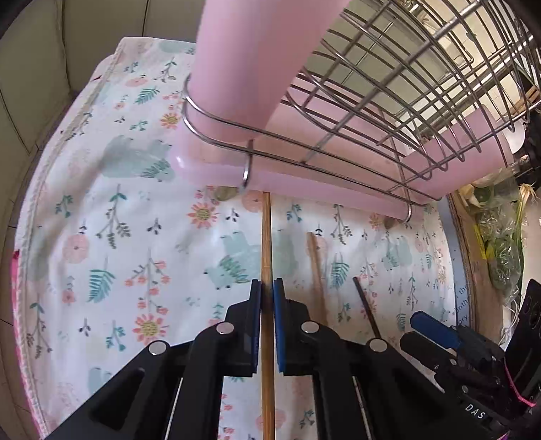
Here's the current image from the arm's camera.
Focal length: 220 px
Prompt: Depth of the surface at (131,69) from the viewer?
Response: ~16.1 cm.

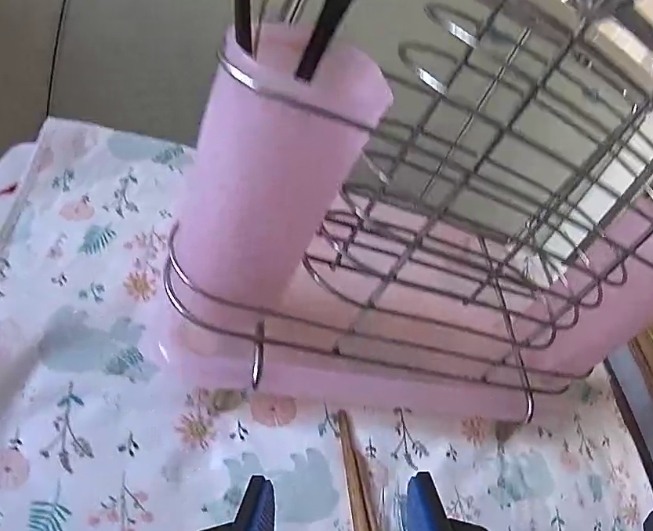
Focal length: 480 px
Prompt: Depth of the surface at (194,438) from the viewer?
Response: ~21.7 cm.

